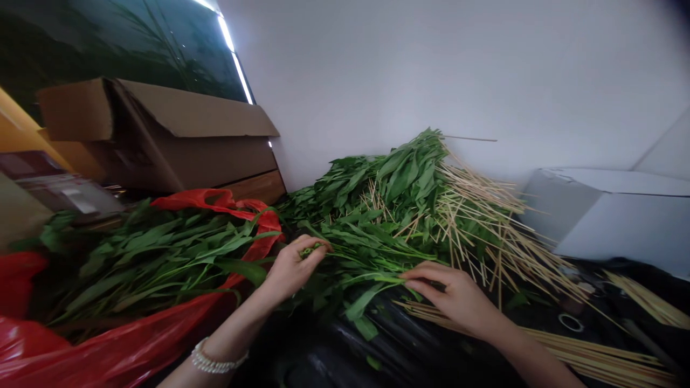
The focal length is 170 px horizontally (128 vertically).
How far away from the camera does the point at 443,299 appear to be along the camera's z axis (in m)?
0.214

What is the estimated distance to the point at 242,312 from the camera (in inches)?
7.83

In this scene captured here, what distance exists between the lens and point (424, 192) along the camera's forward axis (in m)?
0.409

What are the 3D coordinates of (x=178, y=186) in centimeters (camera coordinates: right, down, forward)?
(-44.2, -3.5, 43.1)

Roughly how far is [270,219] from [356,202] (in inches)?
13.04

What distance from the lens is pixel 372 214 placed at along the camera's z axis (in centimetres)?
51.7

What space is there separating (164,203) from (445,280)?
0.549 m

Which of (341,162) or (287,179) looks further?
(287,179)

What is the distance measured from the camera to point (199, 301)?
21.7cm

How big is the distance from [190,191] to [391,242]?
44.6 centimetres

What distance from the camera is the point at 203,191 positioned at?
1.075 feet

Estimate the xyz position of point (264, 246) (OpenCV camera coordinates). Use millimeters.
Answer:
(-156, 120, 303)

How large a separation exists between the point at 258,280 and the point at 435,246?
1.359 ft

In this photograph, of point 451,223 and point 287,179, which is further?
point 287,179

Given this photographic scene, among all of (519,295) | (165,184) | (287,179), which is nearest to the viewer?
(519,295)

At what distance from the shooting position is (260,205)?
1.110 ft

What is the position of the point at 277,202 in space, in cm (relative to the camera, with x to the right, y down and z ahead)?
(-33.9, 3.6, 77.5)

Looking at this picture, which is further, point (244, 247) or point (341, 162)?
point (341, 162)

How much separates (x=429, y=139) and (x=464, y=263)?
1.369 ft

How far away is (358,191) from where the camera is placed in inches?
23.50

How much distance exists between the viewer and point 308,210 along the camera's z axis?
0.644 m

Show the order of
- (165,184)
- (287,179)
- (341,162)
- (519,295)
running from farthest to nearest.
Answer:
(287,179)
(341,162)
(165,184)
(519,295)

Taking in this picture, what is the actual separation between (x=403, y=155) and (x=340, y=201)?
0.281 m
